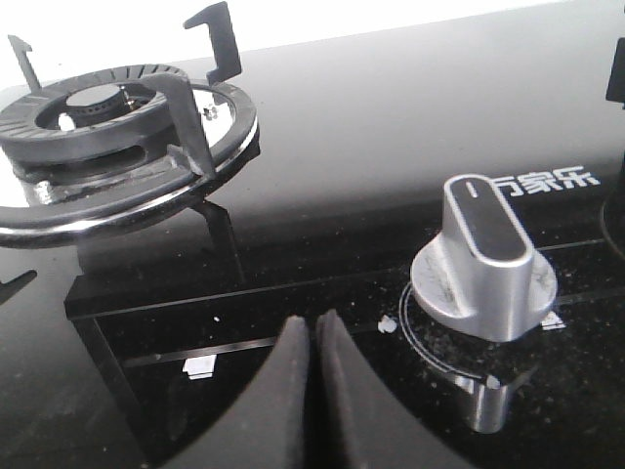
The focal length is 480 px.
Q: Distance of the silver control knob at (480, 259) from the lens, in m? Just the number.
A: 0.128
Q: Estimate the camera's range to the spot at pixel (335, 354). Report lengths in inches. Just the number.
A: 3.7
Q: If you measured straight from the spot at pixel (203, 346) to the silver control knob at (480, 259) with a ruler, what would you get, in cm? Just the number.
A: 9.6
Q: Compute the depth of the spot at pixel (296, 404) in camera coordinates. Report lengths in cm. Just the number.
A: 7.6
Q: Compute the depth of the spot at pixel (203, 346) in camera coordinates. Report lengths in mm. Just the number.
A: 165
